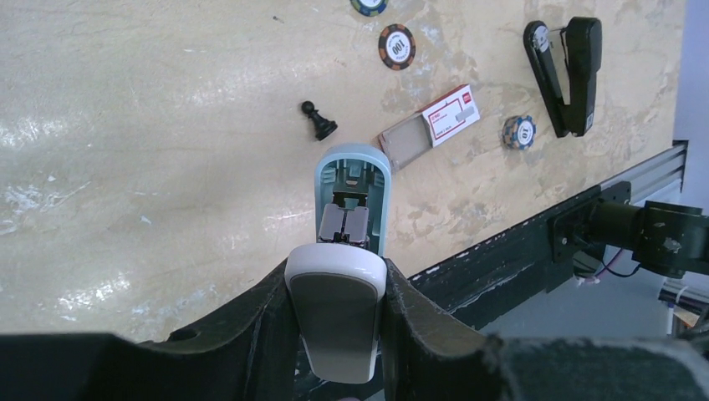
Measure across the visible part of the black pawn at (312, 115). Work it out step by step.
Physical size ≈ 3.2 cm
Edges: (302, 106), (330, 133)
Size in pixels = sqrt((330 - 302)^2 + (133 - 106)^2) = 39 px
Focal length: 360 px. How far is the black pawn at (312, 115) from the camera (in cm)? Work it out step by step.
Distance = focal length * physical size / size in pixels = 360 * 3.2 / 39 = 29.5 cm
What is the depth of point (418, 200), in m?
0.376
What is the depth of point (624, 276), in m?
0.634
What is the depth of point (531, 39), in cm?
40.2
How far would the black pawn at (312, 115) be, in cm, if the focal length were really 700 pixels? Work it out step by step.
Distance = focal length * physical size / size in pixels = 700 * 3.2 / 39 = 57.4 cm
